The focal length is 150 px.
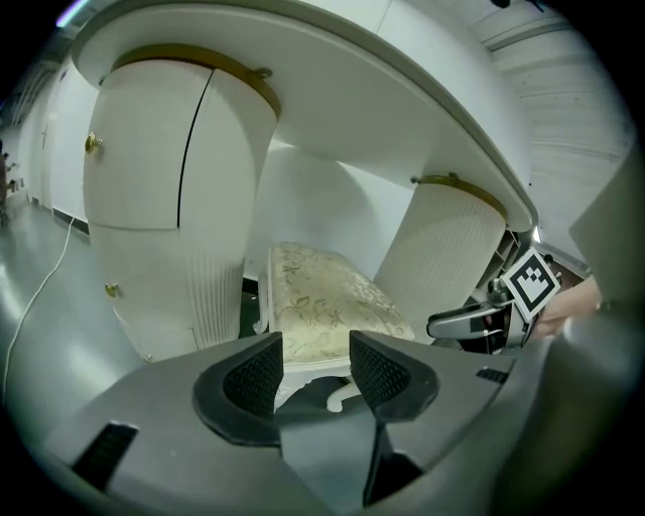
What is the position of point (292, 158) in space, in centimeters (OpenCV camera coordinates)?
(-12.8, -40.5, 54.8)

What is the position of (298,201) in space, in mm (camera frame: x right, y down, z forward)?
(-108, -242, 617)

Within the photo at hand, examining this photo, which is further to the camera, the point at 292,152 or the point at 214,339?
the point at 292,152

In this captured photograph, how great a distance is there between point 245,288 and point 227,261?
524mm

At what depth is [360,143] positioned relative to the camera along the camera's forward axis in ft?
1.09

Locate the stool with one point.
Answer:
[324,302]

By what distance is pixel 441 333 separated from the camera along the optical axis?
0.16 meters

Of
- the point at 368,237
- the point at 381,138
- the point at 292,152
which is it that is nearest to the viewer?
the point at 381,138

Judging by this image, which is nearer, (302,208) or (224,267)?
(224,267)

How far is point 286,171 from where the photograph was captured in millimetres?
565

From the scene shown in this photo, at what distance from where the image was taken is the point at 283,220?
0.64 m

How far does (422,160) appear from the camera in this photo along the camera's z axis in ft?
0.91

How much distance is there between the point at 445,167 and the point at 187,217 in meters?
0.49

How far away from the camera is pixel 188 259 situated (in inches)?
8.02

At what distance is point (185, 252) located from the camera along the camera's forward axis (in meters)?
0.20

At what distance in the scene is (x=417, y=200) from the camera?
1.179ft

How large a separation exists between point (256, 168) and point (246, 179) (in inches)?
1.48

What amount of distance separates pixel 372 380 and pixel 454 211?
37.7cm
